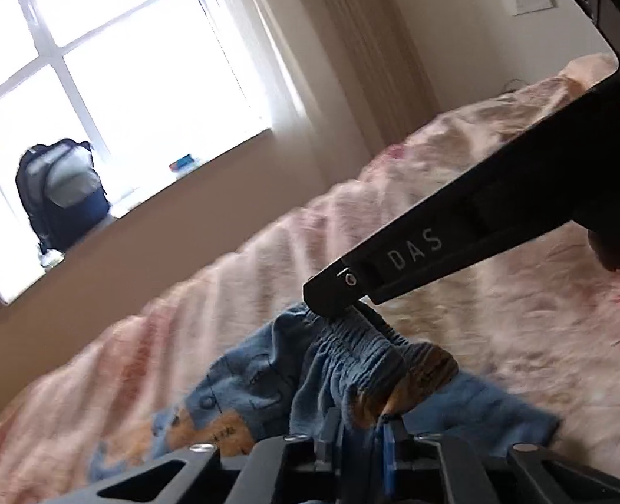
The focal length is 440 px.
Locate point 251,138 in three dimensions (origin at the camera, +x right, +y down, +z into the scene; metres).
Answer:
(-0.222, -0.428, 1.609)

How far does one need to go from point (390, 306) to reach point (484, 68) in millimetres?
1306

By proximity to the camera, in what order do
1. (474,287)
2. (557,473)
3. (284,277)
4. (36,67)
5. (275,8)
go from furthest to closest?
1. (36,67)
2. (275,8)
3. (284,277)
4. (474,287)
5. (557,473)

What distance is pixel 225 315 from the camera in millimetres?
389

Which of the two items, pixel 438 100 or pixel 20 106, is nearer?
pixel 438 100

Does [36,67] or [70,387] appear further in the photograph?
[36,67]

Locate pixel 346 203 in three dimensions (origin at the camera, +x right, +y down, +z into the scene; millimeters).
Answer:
(37, -52, 460)

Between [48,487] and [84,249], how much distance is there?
1.386m

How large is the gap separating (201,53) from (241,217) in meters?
1.078

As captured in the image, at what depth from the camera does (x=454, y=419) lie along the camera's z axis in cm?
19.1

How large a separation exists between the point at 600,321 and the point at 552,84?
486 millimetres

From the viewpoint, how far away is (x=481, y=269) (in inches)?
11.43

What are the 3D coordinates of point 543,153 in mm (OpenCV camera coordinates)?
(52, -24, 89)

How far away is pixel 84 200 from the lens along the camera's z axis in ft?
5.221

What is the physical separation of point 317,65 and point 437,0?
491 mm

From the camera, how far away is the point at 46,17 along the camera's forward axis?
1832 mm

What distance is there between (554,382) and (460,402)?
52 mm

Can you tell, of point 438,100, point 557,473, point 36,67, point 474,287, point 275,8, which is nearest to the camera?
point 557,473

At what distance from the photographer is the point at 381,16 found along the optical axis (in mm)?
1496

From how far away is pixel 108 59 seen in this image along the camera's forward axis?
1.990 meters

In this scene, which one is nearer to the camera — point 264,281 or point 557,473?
point 557,473

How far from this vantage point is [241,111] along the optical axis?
86.24 inches

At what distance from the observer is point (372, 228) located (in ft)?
1.304
